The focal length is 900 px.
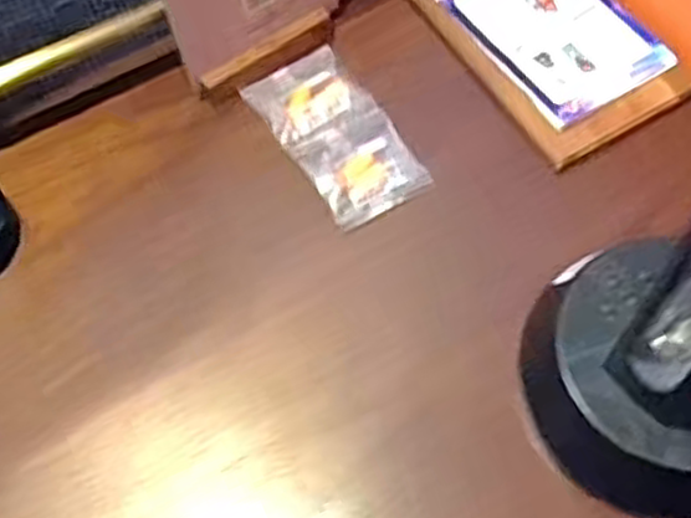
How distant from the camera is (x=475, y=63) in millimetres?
603

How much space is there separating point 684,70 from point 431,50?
169 millimetres

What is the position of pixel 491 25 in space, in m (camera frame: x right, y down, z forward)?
(0.100, -0.161, 0.611)

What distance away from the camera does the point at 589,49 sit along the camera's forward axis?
0.60m

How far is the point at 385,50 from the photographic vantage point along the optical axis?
61.8cm

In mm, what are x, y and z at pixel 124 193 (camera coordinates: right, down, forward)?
(-144, -43, 590)

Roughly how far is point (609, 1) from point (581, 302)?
0.830ft

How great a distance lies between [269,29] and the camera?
58.4cm

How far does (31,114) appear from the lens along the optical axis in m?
0.56

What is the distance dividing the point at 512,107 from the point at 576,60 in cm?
5.6

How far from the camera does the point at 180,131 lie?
60.5 cm

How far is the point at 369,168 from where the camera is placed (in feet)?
1.85

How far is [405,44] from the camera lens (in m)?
0.62

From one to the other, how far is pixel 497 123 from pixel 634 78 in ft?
0.32

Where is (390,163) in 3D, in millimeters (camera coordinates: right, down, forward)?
(29, -61, 566)

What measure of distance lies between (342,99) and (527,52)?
130 millimetres

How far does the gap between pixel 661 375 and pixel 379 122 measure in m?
0.25

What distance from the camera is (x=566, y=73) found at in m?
0.59
